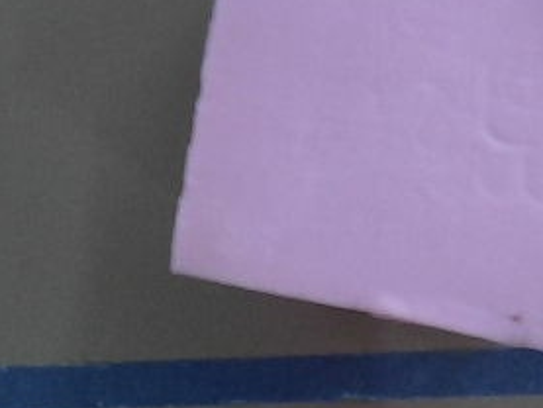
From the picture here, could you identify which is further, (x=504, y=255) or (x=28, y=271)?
(x=28, y=271)

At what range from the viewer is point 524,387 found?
0.177 meters

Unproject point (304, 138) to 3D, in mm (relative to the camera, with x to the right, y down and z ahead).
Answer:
(4, -8, 119)

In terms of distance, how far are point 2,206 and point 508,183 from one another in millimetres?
107

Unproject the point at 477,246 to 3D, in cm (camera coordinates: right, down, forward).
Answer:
(2.7, 0.5, 11.7)

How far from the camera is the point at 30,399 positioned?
7.30 inches

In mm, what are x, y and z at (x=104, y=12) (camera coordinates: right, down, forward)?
(-32, -36, 179)

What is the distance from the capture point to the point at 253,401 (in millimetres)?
182

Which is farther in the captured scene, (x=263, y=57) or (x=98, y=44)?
(x=98, y=44)

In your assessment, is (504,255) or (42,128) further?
(42,128)

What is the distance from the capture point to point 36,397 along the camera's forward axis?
0.185 m

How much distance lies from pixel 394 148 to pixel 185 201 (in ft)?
0.093

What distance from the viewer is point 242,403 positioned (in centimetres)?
18.2

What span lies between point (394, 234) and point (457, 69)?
0.074ft

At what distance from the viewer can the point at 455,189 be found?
11.7 cm

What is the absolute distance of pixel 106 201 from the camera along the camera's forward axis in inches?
7.15

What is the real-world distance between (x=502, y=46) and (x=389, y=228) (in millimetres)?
27

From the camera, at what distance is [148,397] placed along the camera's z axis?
0.183 m

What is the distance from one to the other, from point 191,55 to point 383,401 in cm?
7.8

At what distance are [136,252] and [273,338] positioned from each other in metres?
0.032

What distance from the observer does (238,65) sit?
0.390 feet
